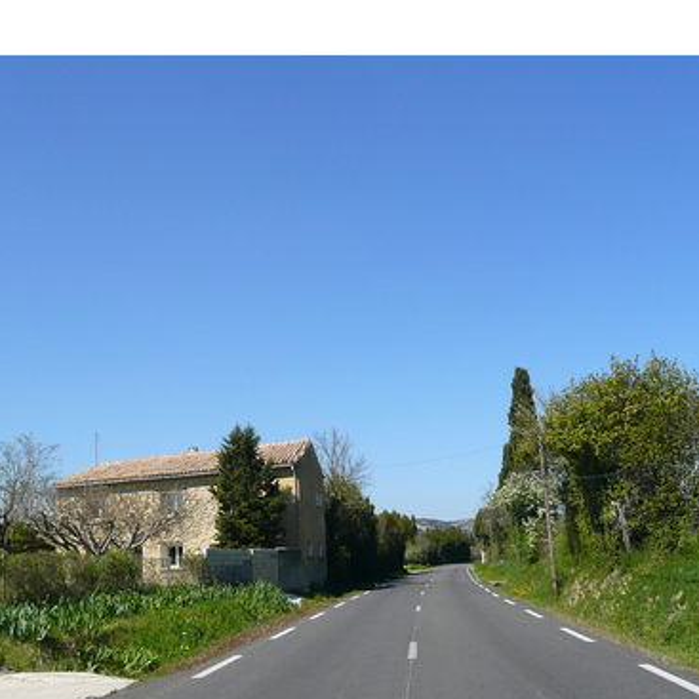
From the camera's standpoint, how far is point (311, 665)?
36.2ft

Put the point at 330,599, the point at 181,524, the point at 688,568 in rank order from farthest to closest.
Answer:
the point at 181,524 > the point at 330,599 > the point at 688,568

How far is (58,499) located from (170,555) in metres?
6.06

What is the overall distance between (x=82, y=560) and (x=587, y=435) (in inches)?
597

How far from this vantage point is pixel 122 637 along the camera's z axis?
13.3 meters

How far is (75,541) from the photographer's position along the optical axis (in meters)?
35.6

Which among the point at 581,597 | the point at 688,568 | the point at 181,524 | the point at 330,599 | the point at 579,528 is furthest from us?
the point at 181,524

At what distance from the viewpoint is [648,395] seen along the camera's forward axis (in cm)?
2435

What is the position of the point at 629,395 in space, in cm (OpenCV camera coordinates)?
(852, 143, 2452)

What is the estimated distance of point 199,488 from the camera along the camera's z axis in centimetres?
3931

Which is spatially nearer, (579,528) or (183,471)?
(579,528)

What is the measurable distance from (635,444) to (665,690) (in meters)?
16.0

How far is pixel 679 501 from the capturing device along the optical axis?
73.1 feet

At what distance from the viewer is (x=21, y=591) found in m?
16.3

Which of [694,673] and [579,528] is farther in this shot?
[579,528]

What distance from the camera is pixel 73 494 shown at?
38.0m

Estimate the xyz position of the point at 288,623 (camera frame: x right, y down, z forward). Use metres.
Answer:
(-1.57, 7.04, 19.79)

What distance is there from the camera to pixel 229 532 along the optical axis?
35332 millimetres

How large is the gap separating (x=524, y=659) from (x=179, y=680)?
4.81 meters

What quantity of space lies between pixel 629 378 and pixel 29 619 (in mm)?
19260

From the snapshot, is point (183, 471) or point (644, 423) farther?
point (183, 471)

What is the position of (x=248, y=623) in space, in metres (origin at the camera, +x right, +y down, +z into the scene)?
(-2.48, 6.73, 18.88)

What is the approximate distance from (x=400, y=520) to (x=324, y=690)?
65.3 m
